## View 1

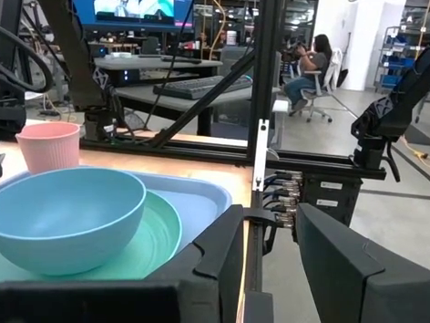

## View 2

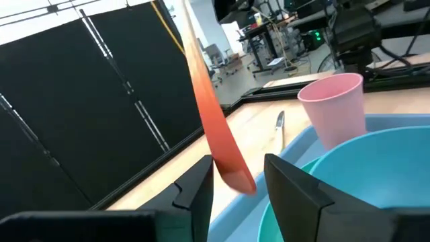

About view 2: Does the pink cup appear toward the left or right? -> right
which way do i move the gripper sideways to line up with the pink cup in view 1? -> left
